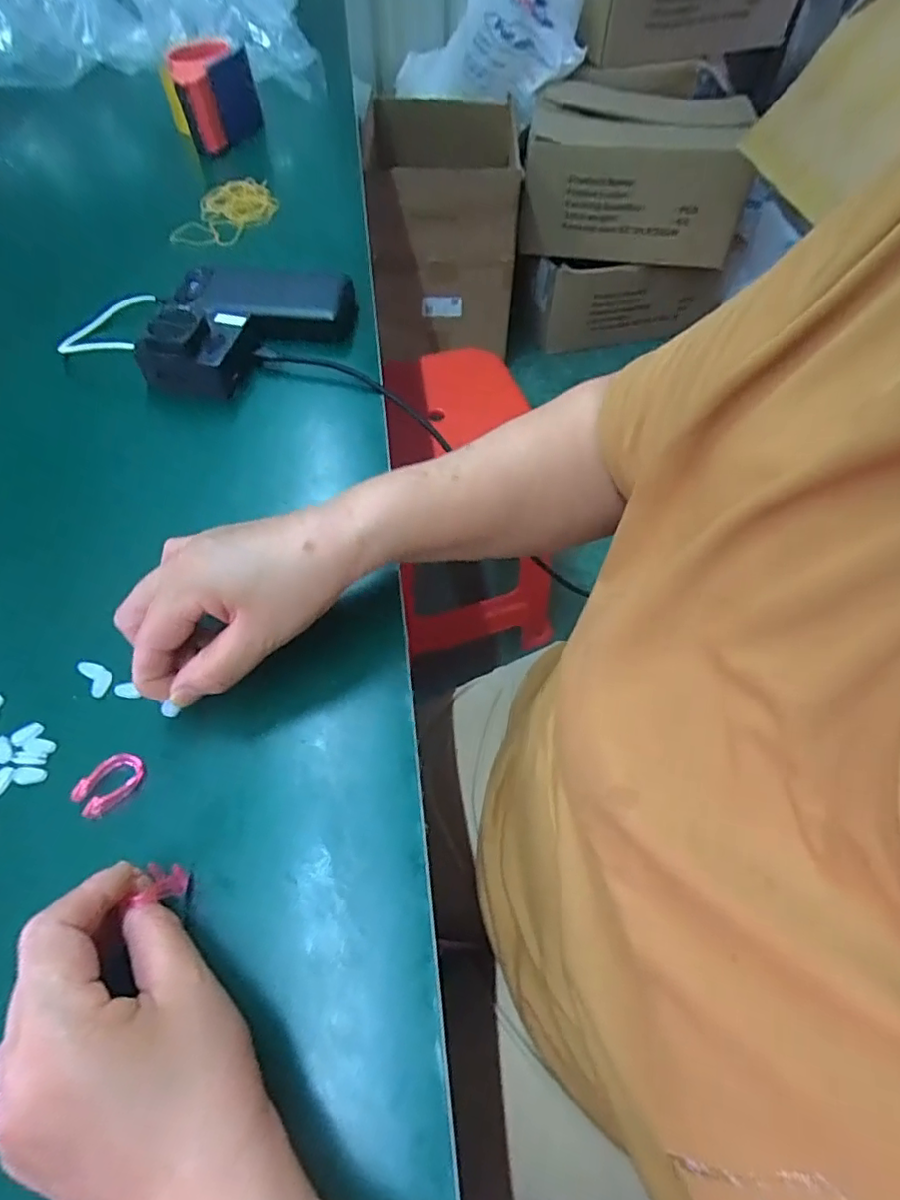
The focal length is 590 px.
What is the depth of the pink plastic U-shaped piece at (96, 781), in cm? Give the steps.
Endpoints: (79, 807), (142, 760)
Real size ≈ 4.3 cm
Size in the image = sqrt((142 - 79)^2 + (807 - 760)^2) = 79 px
Distance from the camera = focal length * real size / size in the image = 590 * 4.3 / 79 = 32.1 cm
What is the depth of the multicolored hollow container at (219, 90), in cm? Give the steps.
Endpoints: (193, 41), (226, 153)
Real size ≈ 14.4 cm
Size in the image = sqrt((226 - 193)^2 + (153 - 41)^2) = 117 px
Distance from the camera = focal length * real size / size in the image = 590 * 14.4 / 117 = 72.6 cm
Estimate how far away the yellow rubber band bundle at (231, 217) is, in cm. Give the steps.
Endpoints: (172, 243), (267, 184)
Real size ≈ 12.2 cm
Size in the image = sqrt((267 - 172)^2 + (243 - 184)^2) = 112 px
Distance from the camera = focal length * real size / size in the image = 590 * 12.2 / 112 = 64.3 cm
